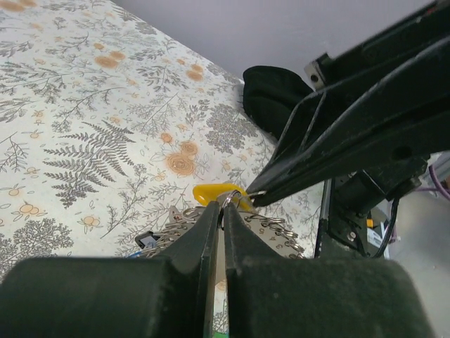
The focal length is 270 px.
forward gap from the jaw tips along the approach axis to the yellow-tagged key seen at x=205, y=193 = 0.021 m.
